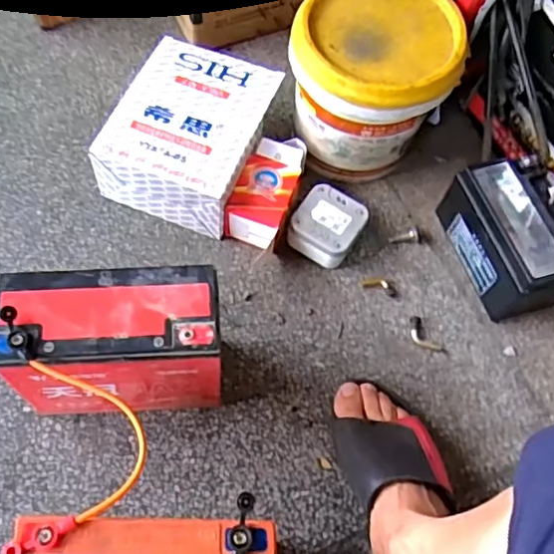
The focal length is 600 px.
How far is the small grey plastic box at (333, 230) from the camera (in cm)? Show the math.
Endpoints: (345, 193), (305, 257)
Real span ~ 8.5 cm
Span in the image = sqrt((345 - 305)**2 + (257 - 193)**2) = 75 px
Distance from the camera = focal length * real span / span in the image = 600 * 8.5 / 75 = 68.0 cm
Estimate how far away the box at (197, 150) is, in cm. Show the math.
Endpoints: (213, 50), (149, 215)
Real span ~ 20.9 cm
Span in the image = sqrt((213 - 149)**2 + (215 - 50)**2) = 177 px
Distance from the camera = focal length * real span / span in the image = 600 * 20.9 / 177 = 70.8 cm
